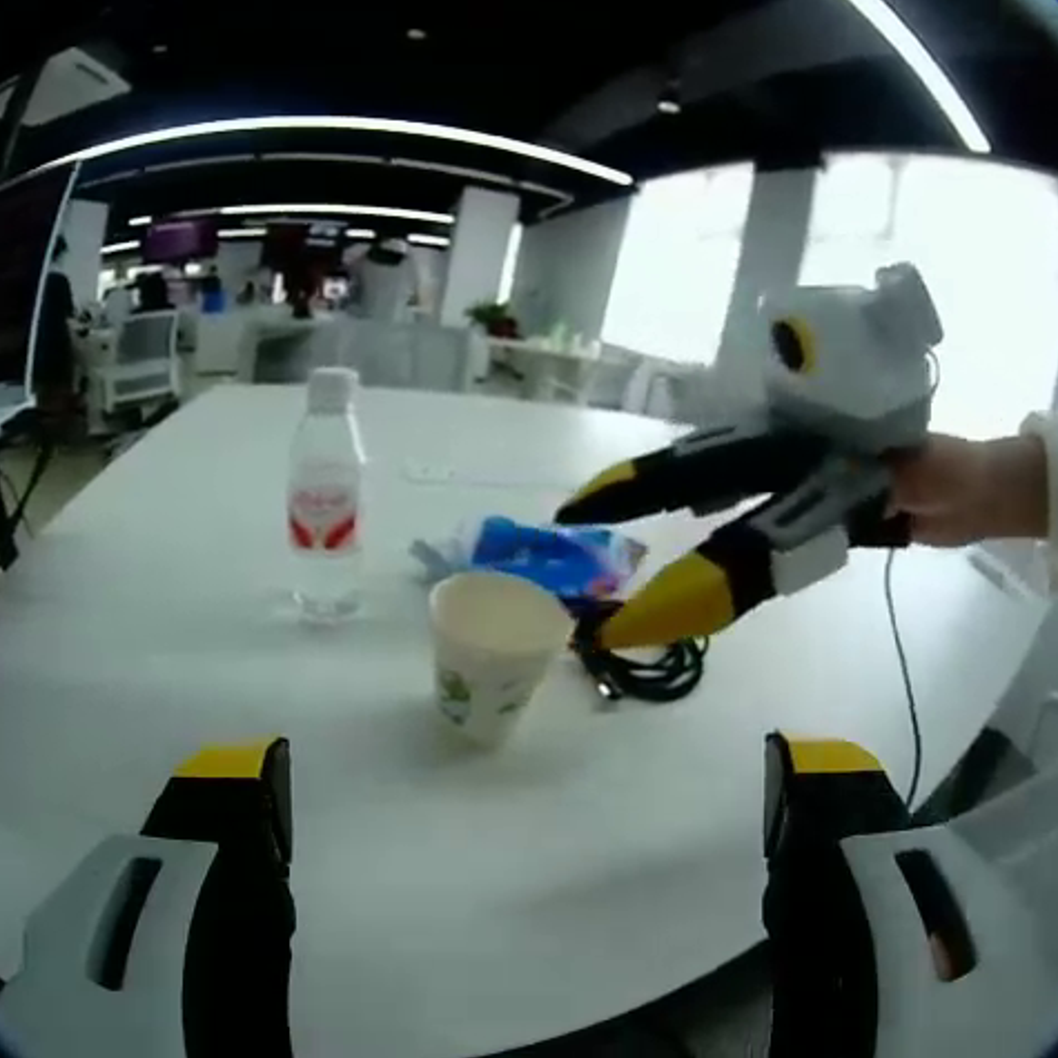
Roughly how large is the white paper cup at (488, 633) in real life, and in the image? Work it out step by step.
True size: about 8.7 cm
Opposite edges: (441, 710), (522, 579)
Size in the image = sqrt((522 - 441)^2 + (710 - 579)^2) = 154 px
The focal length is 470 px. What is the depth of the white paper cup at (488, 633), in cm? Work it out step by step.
Distance = focal length * true size / size in the image = 470 * 8.7 / 154 = 26.6 cm
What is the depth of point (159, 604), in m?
0.29
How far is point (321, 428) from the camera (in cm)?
26.6
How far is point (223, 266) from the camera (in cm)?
431.3
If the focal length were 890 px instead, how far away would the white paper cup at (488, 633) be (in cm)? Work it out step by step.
Distance = focal length * true size / size in the image = 890 * 8.7 / 154 = 50.3 cm
